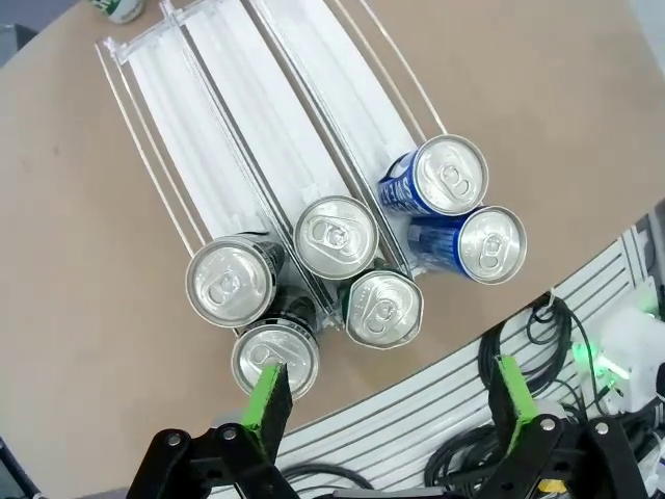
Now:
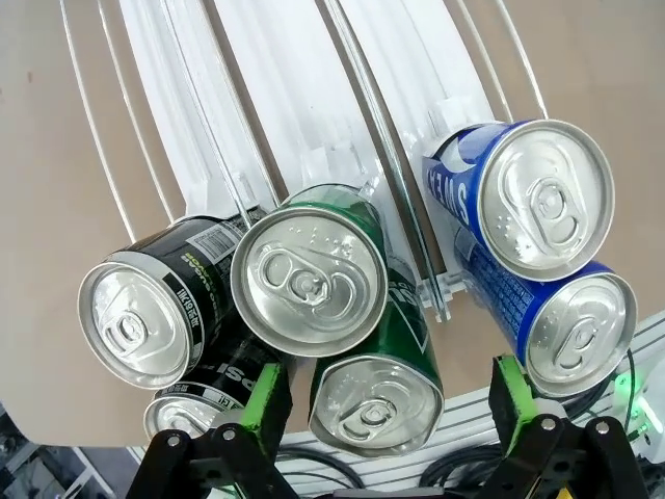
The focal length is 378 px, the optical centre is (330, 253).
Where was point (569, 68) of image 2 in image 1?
[468, 106]
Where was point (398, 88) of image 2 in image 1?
[354, 141]
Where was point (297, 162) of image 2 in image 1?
[293, 199]
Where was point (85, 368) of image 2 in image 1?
[118, 403]
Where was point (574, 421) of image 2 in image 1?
[547, 391]
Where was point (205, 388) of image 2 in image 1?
[277, 319]
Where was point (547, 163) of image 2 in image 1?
[445, 156]
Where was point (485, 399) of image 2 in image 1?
[463, 385]
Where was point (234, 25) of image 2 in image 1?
[236, 107]
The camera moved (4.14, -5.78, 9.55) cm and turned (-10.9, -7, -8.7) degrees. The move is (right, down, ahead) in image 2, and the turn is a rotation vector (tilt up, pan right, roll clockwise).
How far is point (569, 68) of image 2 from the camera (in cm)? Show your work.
Match in image 1: (468, 106)
Lens distortion: too large to triangulate
Estimated depth ≈ 20.8 cm
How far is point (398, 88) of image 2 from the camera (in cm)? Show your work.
Match in image 1: (354, 141)
Lens distortion: too large to triangulate
Estimated depth ≈ 22.0 cm
